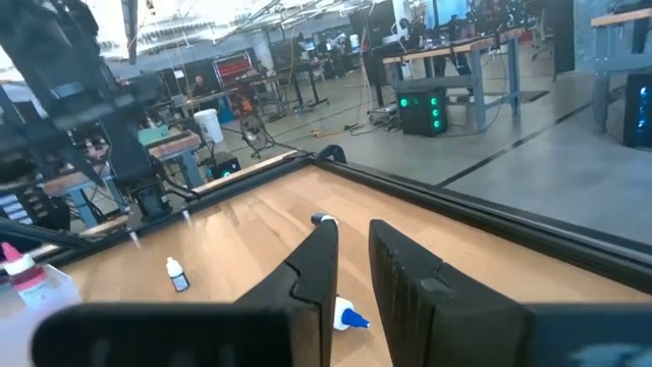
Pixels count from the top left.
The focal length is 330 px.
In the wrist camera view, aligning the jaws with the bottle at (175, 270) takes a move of 212 mm to the left and 210 mm down.
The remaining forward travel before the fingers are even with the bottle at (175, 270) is 280 mm.
